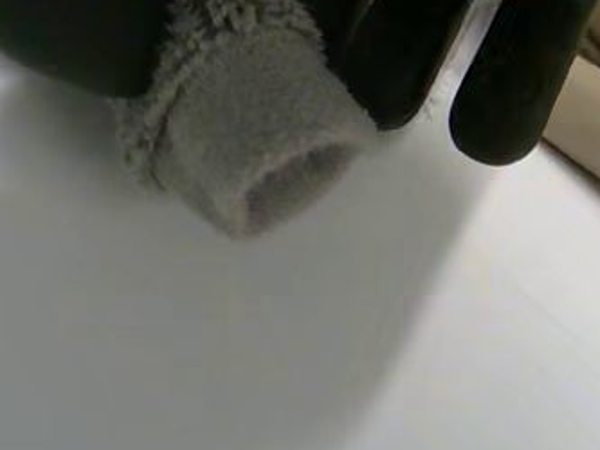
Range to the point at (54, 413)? 118 mm
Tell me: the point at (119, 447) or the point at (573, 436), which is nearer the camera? the point at (119, 447)
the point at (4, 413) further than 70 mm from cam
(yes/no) yes
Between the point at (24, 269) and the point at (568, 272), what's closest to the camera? the point at (24, 269)
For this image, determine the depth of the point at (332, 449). 134 mm
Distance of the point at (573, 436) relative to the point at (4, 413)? 113 mm
